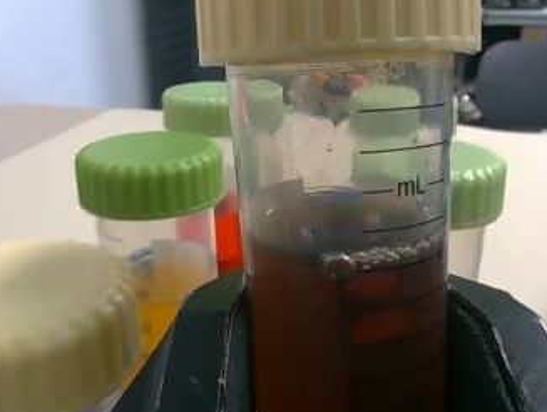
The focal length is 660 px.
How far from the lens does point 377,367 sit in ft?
0.25

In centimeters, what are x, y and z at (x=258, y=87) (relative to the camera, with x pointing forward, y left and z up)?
(7.7, 0.2, 1.4)

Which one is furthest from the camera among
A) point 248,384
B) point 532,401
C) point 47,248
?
point 47,248

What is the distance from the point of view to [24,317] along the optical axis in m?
0.09

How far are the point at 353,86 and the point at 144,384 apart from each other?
0.04 m

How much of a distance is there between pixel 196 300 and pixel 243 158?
19 millimetres

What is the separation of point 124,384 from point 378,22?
0.199 feet

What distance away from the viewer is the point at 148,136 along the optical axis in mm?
170

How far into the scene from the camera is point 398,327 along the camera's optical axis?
0.08 metres

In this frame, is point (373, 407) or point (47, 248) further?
point (47, 248)

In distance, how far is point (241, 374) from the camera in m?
0.08

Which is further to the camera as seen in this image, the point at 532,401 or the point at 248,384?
the point at 248,384

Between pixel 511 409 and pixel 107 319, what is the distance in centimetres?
5.3

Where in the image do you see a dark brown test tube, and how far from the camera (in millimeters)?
(348, 337), 76 millimeters

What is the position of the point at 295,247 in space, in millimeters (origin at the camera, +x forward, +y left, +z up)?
(77, -3, -5)

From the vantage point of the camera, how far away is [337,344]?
0.08 m

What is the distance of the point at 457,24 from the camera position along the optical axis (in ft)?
0.25

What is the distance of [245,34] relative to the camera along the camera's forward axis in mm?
74
